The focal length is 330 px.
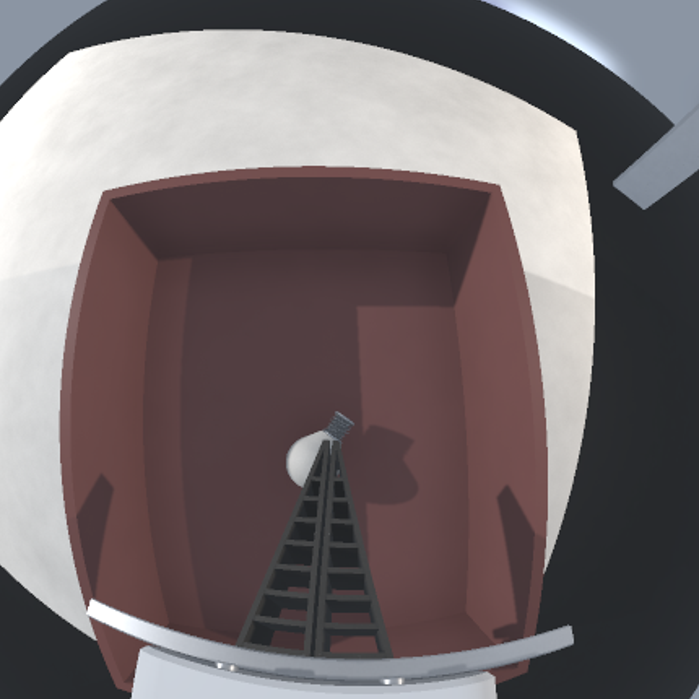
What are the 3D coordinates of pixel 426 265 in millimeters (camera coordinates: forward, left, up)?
(234, -57, 62)

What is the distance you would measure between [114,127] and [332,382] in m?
0.373

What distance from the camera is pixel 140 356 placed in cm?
19.3

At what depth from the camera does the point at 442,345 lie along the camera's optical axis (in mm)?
222

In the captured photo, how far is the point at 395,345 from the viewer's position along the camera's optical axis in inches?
8.60

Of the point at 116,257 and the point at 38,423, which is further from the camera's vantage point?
the point at 38,423

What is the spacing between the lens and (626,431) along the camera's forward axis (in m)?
1.008

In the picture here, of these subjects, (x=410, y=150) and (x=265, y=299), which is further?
(x=410, y=150)

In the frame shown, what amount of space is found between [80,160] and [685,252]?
2822mm

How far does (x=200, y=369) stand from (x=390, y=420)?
0.420 ft

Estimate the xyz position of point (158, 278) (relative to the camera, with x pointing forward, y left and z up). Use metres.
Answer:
(0.212, 0.140, 0.052)

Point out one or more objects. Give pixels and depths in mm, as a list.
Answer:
- bulb (309, 447): 172 mm
- bin (264, 361): 208 mm

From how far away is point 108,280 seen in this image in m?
0.151

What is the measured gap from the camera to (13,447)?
171mm

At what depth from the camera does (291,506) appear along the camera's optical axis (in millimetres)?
189

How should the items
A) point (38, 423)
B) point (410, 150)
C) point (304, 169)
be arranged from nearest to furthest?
point (304, 169) < point (38, 423) < point (410, 150)

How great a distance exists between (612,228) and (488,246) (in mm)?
1743

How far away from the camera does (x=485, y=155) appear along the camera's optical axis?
0.903ft
